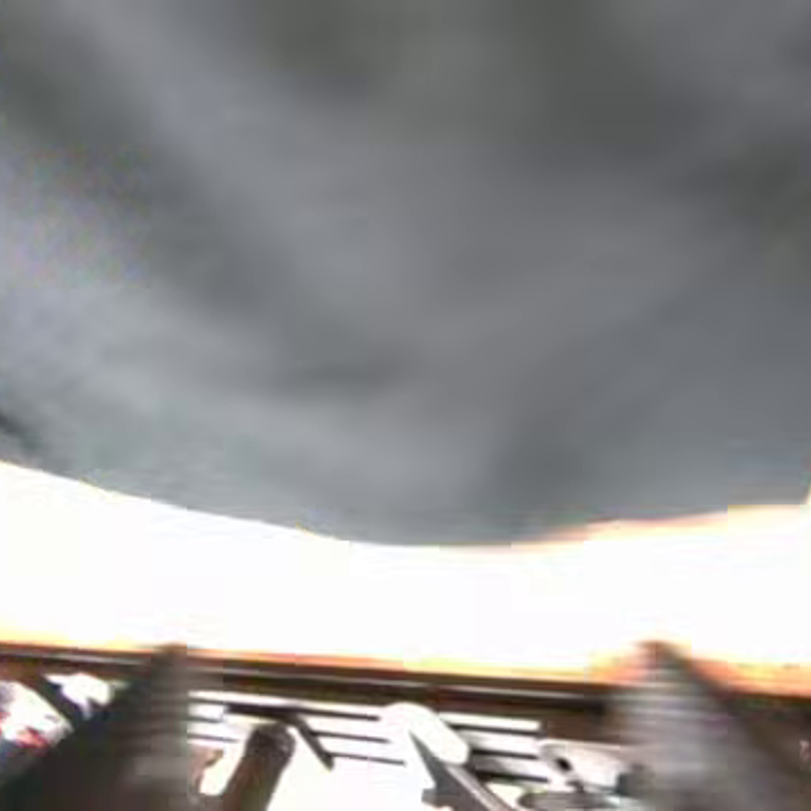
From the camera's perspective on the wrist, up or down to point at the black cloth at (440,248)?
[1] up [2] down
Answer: [1]
